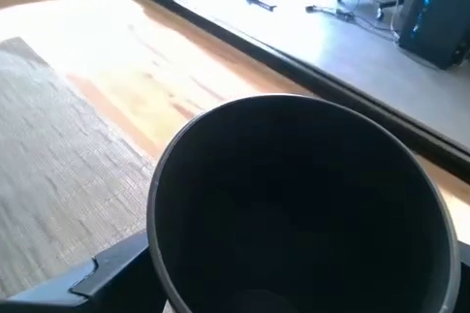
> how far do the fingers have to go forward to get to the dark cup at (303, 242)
0.7 in
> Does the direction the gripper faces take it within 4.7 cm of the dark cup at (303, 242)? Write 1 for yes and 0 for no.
1
